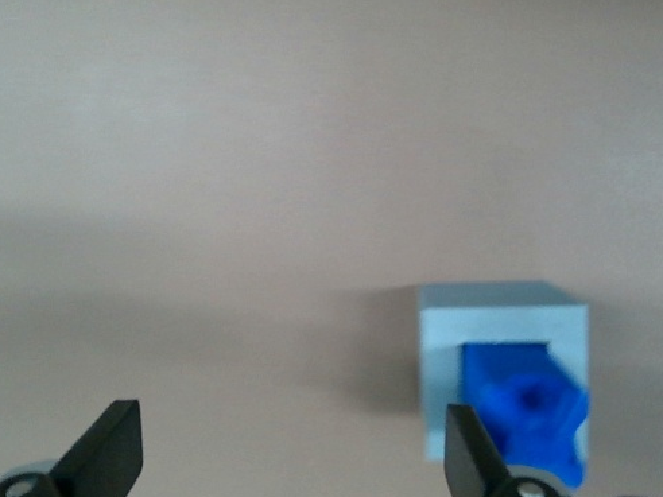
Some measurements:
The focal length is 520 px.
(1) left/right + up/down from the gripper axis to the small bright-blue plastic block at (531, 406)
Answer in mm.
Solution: You'd move 101 mm right and 42 mm down.
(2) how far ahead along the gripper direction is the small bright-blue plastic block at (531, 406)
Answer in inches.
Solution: 3.2 in ahead.
